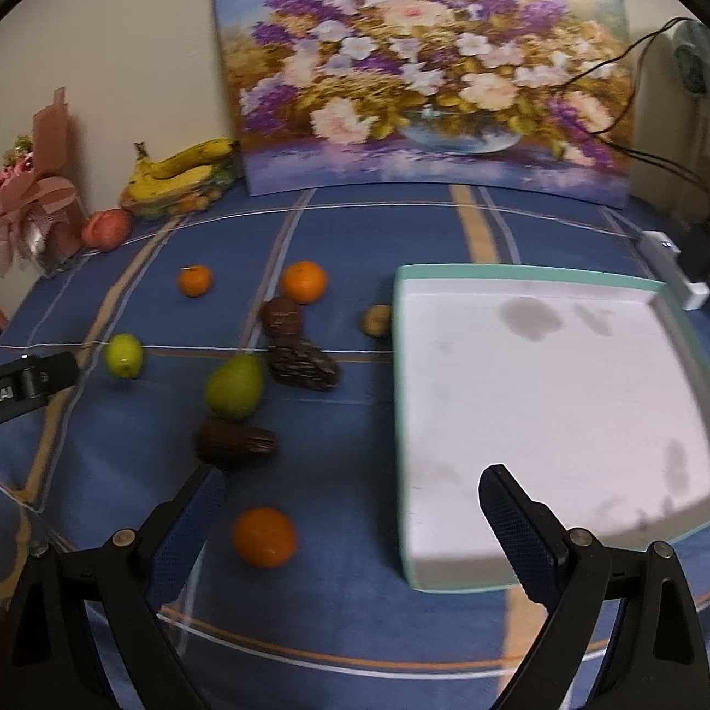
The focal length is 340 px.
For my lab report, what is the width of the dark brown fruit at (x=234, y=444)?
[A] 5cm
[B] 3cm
B
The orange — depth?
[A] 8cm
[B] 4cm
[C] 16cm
C
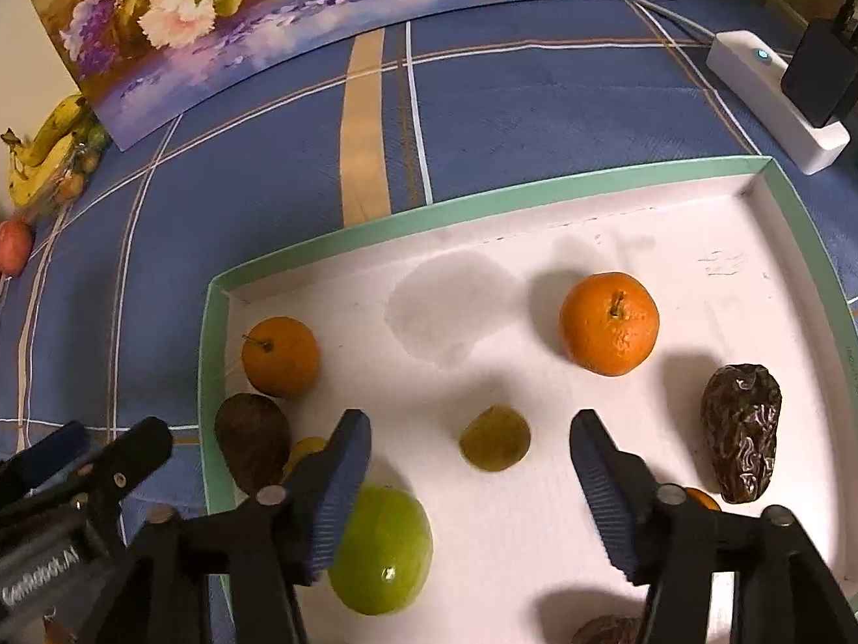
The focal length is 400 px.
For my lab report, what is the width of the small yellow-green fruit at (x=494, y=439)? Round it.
3cm
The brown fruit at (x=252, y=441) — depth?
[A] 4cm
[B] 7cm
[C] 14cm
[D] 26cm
C
